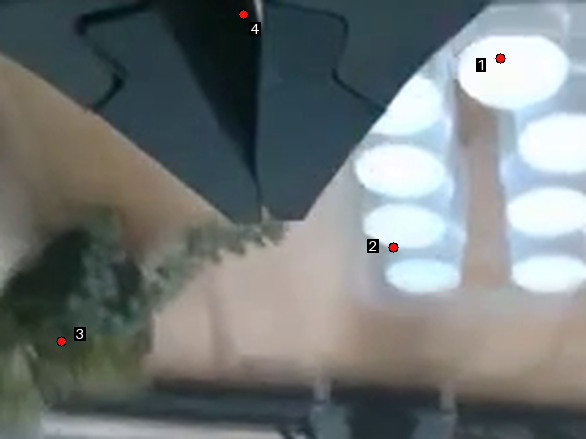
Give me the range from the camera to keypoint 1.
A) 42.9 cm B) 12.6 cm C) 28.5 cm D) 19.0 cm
C) 28.5 cm

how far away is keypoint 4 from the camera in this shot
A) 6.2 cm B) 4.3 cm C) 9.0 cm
C) 9.0 cm

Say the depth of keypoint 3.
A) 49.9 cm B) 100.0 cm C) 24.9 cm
A) 49.9 cm

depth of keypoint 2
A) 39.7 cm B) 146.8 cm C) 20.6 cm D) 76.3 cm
A) 39.7 cm

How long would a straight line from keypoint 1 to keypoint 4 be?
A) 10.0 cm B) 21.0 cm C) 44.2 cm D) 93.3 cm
B) 21.0 cm

